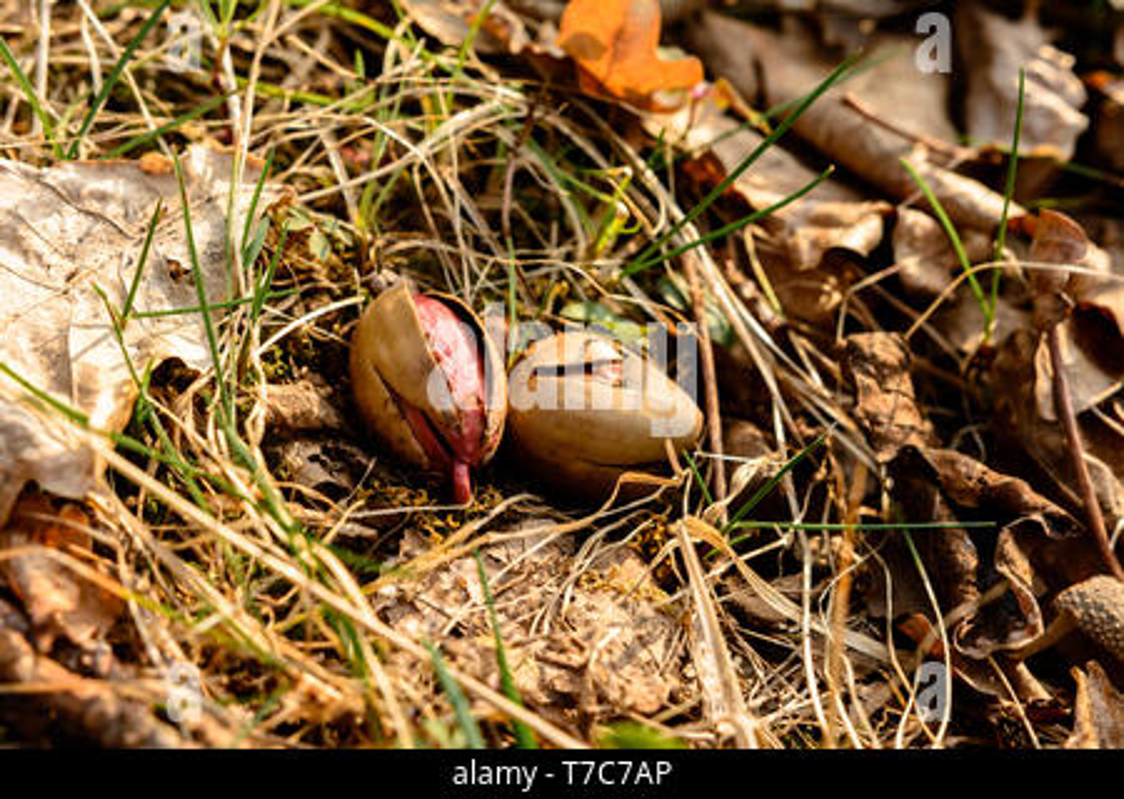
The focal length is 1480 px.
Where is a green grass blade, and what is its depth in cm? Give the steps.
Location: (1007, 198)
Opposite edges: (987, 335), (1025, 71)
Size in the image = sqrt((1025 - 987)^2 + (335 - 71)^2) = 267 px
Real size ≈ 3.4 cm
Depth = focal length * real size / size in the image = 1480 * 3.4 / 267 = 18.8 cm
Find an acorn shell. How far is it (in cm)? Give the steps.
Location: (595, 413)
Opposite edges: (510, 398), (700, 430)
Size in the image = sqrt((700 - 510)^2 + (430 - 398)^2) = 193 px
Real size ≈ 2.2 cm
Depth = focal length * real size / size in the image = 1480 * 2.2 / 193 = 16.9 cm
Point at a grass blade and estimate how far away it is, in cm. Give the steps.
Location: (753, 156)
Opposite edges: (635, 260), (860, 53)
Size in the image = sqrt((860 - 635)^2 + (260 - 53)^2) = 306 px
Real size ≈ 3.6 cm
Depth = focal length * real size / size in the image = 1480 * 3.6 / 306 = 17.4 cm
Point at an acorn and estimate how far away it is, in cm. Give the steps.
Location: (430, 383)
Opposite edges: (388, 290), (470, 500)
Size in the image = sqrt((470 - 388)^2 + (500 - 290)^2) = 225 px
Real size ≈ 2.6 cm
Depth = focal length * real size / size in the image = 1480 * 2.6 / 225 = 17.1 cm
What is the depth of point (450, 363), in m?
0.168
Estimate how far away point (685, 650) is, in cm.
16.4
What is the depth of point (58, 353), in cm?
15.6
